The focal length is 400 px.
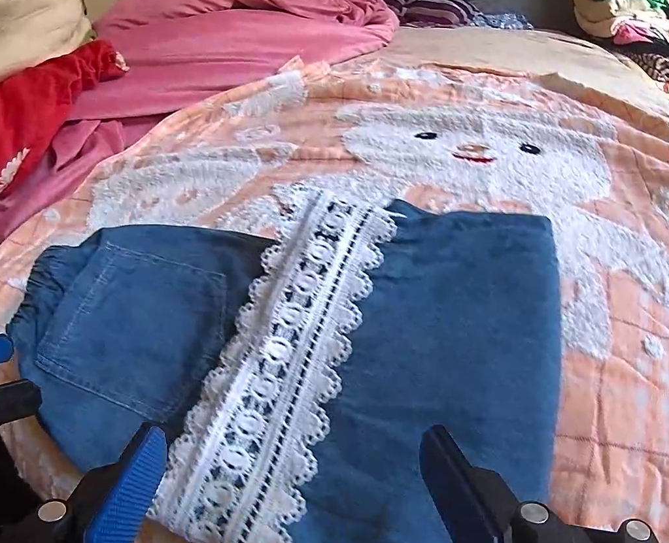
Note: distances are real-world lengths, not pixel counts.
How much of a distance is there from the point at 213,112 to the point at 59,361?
1.785 feet

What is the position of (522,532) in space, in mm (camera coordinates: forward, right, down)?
(62, 40, 51)

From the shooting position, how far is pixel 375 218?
0.768ft

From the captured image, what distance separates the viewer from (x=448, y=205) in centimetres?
31.2

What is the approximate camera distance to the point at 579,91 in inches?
21.76

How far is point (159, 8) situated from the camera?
65.6 centimetres

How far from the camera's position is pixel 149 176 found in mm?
433

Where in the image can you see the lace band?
[290, 368]

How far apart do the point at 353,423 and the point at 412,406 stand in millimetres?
27

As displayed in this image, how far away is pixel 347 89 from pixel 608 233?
432 millimetres

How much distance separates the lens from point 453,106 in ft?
1.65

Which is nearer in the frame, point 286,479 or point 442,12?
point 286,479

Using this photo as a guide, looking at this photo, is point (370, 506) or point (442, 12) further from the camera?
point (442, 12)

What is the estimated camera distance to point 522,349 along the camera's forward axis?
0.573 ft

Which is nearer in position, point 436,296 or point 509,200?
point 436,296

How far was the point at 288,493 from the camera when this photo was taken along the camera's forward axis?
0.494 ft

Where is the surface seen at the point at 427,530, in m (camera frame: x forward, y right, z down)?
(0.133, 0.040, 0.101)

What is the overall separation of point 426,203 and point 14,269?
1.455 feet
